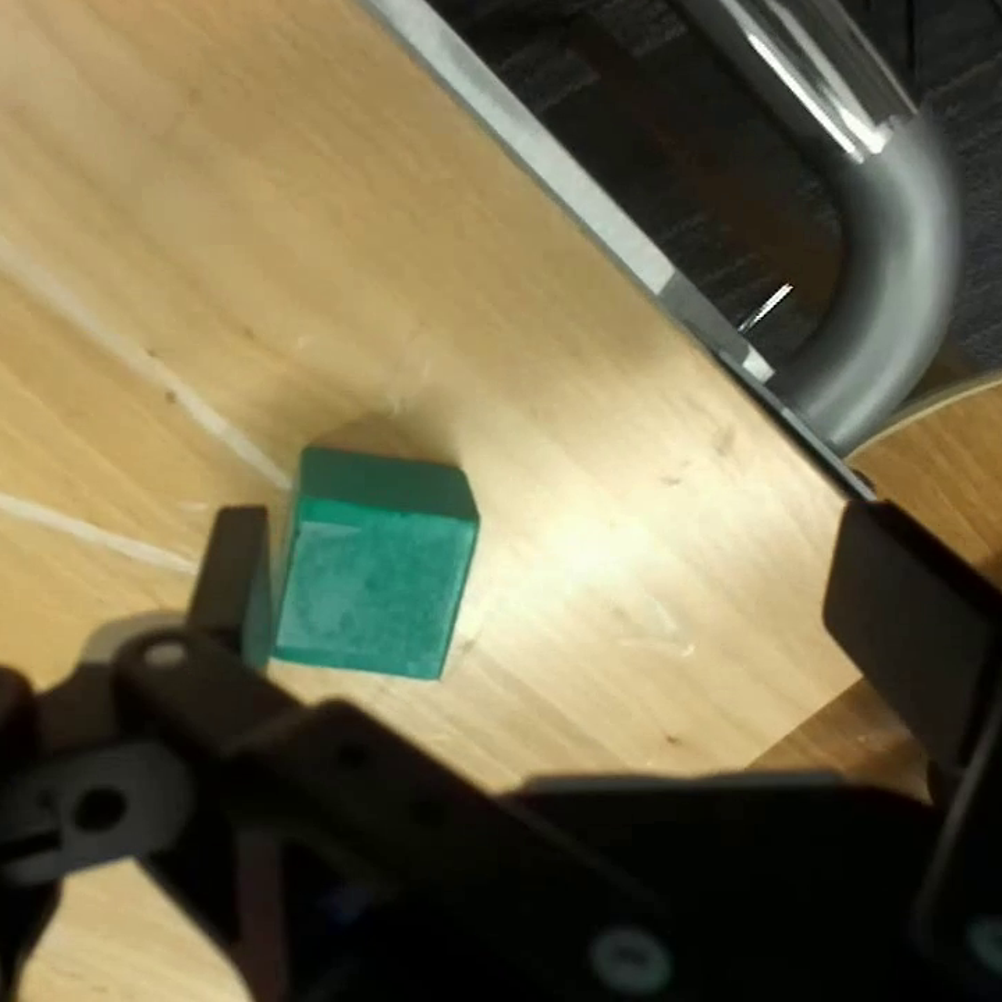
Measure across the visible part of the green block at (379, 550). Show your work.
Physical span ≈ 3.9 cm
Edge pixels: (362, 670), (392, 459)
Span in the image = sqrt((392 - 362)^2 + (670 - 459)^2) = 213 px
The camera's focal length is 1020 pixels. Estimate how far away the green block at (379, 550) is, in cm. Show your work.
Distance from the camera = focal length * physical span / span in the image = 1020 * 3.9 / 213 = 18.7 cm
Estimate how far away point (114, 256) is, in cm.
17.6
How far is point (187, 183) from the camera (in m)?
0.17
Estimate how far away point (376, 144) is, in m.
0.17
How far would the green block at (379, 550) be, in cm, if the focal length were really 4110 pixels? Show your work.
Distance from the camera = focal length * physical span / span in the image = 4110 * 3.9 / 213 = 75.3 cm
